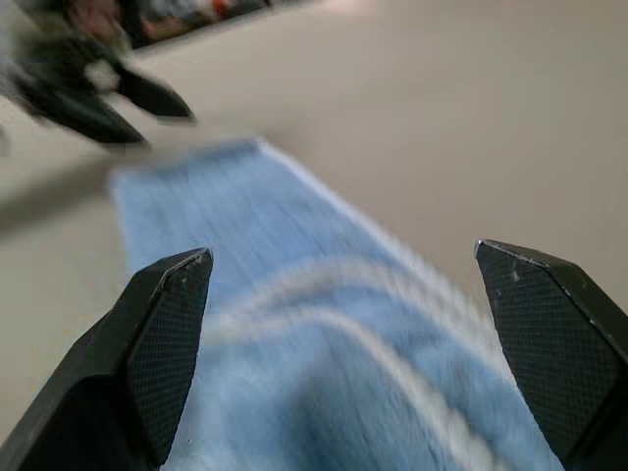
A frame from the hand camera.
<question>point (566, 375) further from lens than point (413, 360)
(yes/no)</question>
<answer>No</answer>
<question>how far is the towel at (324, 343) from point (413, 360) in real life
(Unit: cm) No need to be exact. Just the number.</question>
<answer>3</answer>
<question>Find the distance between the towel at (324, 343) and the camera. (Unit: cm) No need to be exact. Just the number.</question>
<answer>13</answer>
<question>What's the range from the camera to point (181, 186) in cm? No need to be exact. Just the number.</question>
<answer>26</answer>
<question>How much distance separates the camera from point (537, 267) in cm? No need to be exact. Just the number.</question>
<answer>8</answer>
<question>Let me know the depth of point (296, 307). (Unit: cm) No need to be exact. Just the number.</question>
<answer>15</answer>
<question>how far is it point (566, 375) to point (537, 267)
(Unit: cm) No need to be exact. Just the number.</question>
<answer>2</answer>
